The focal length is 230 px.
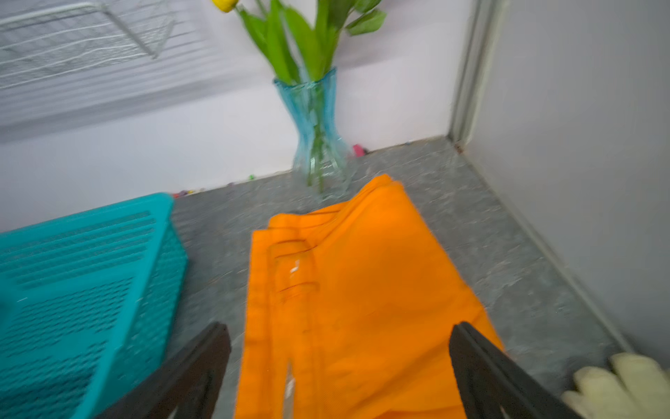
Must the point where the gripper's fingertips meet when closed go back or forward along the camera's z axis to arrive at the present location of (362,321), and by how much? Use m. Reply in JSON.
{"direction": "forward", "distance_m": 0.161}

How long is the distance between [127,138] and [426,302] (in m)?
0.541

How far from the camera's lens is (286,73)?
0.952 ft

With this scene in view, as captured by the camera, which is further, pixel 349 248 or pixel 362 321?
pixel 349 248

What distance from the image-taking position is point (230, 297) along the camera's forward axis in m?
0.338

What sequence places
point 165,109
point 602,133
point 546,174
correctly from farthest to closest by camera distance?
1. point 165,109
2. point 546,174
3. point 602,133

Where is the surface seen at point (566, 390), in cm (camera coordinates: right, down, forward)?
(22.8, 16.7, 22.8)

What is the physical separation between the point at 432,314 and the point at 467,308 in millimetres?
38

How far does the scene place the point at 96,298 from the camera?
362 millimetres

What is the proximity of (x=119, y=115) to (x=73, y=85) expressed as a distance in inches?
2.42

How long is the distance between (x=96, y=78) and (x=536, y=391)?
56.1cm

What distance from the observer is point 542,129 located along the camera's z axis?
1.085 feet

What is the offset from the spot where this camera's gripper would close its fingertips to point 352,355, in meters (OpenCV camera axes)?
(0.019, 0.091, 0.144)

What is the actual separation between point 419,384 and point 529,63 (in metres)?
0.407

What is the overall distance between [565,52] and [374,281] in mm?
342

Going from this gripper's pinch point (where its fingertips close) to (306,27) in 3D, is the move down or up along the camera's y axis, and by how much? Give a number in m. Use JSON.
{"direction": "up", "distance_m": 0.234}

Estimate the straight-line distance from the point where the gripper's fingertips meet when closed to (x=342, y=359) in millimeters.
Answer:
172

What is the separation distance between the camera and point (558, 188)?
0.323 metres

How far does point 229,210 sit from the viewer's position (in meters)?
0.457

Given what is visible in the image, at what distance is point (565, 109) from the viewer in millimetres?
294

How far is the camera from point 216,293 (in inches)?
13.58

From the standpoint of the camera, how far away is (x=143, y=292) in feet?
0.840

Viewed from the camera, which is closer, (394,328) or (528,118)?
(394,328)

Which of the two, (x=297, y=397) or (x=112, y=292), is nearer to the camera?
(x=297, y=397)

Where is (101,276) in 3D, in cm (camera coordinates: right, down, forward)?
(-37.5, 10.5, 37.8)

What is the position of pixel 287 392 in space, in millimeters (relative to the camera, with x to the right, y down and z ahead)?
(-45, 169, 230)

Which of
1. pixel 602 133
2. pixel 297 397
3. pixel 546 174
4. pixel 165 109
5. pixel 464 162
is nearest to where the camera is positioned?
pixel 297 397
